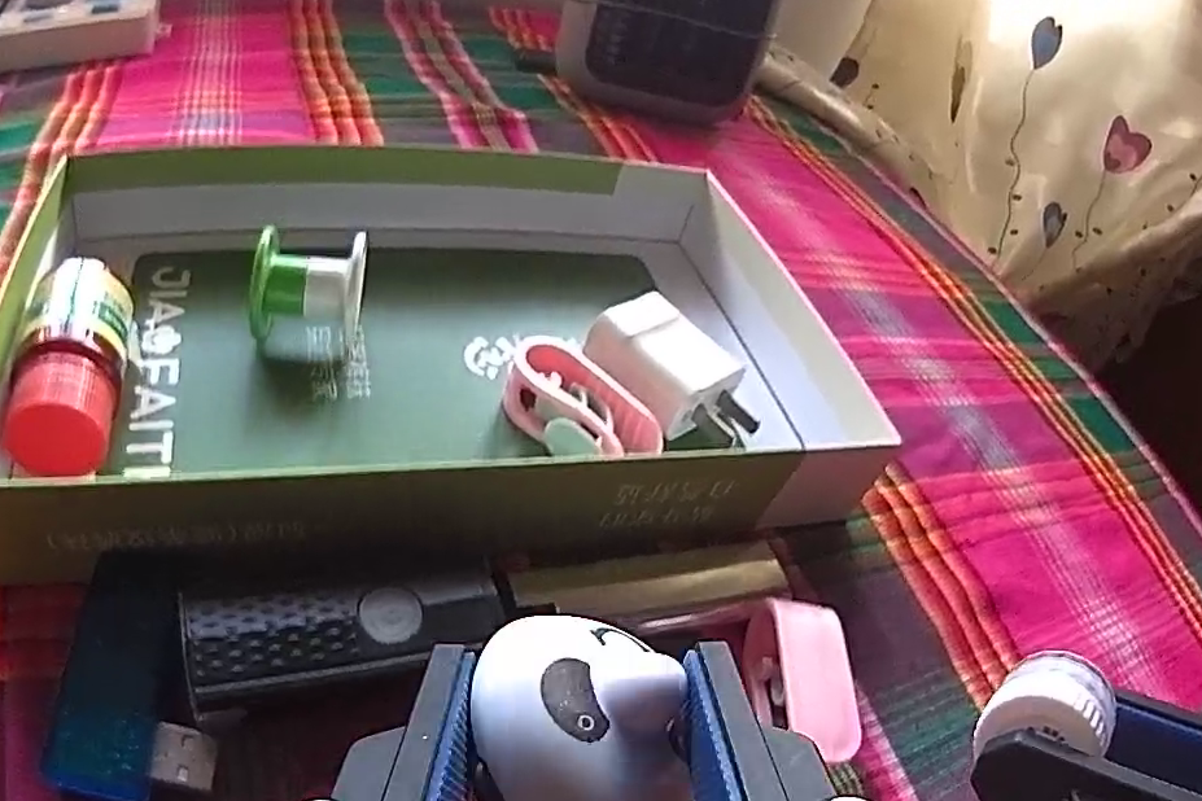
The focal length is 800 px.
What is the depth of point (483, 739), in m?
0.109
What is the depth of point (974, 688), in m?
0.204
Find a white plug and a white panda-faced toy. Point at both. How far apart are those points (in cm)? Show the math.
White plug: at (643, 344), depth ≈ 23.4 cm
White panda-faced toy: at (572, 705), depth ≈ 10.8 cm
Offset across the image ≈ 7.2 cm
Depth offset = 23.4 - 10.8 = 12.6 cm
Straight-line distance = sqrt(offset across the image^2 + depth offset^2) = sqrt(7.2^2 + 12.6^2) = 14.5 cm
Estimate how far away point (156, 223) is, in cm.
24.2
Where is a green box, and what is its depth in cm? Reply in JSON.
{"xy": [643, 226], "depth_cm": 31.0}
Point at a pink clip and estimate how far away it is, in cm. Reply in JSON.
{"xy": [550, 379], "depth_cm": 22.0}
